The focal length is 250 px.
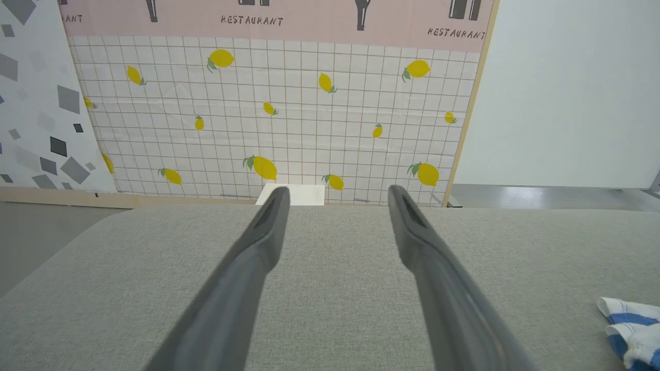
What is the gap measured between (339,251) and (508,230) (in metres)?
0.259

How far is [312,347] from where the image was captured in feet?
0.671

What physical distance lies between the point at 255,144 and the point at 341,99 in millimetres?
326

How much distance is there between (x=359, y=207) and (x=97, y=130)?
96.2 centimetres

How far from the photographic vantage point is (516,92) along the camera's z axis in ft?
3.130

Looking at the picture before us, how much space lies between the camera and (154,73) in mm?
761

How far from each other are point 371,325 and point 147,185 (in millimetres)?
1021

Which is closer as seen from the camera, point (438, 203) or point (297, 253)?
point (297, 253)

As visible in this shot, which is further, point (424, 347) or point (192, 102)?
point (192, 102)

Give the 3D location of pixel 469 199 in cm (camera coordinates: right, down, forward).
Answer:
(62.1, 10.3, 109.2)

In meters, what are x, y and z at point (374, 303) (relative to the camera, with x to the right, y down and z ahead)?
(0.045, 0.125, 0.243)

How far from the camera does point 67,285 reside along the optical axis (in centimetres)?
26.0

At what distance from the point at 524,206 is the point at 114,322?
1319mm

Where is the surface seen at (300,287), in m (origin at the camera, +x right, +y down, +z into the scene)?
(-0.028, 0.116, 0.260)

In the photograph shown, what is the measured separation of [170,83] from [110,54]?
188 mm

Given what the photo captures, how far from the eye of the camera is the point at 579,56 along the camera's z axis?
0.894 meters

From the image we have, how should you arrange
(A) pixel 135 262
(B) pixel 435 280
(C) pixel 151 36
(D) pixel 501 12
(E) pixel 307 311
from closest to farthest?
(B) pixel 435 280 < (E) pixel 307 311 < (A) pixel 135 262 < (C) pixel 151 36 < (D) pixel 501 12

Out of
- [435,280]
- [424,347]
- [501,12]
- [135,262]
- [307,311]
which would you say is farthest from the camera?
[501,12]

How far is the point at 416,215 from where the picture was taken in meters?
0.103

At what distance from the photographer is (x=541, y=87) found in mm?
945

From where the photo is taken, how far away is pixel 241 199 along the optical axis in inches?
37.67

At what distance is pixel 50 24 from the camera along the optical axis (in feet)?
2.252

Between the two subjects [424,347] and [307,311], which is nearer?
[424,347]
